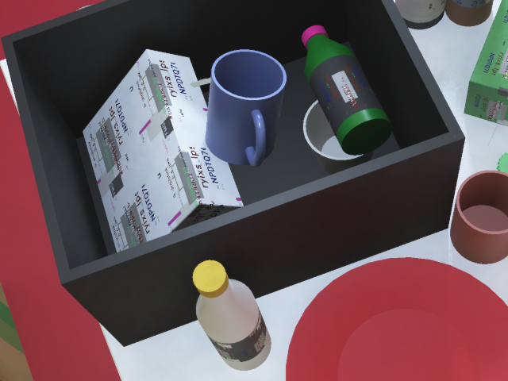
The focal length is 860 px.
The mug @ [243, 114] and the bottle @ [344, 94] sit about 5.1in from each other.
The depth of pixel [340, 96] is 36.6in.
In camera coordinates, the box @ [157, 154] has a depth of 37.1in.
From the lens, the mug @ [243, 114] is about 34.2in away.
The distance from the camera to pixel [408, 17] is 43.6in.
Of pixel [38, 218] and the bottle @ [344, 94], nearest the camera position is the bottle @ [344, 94].
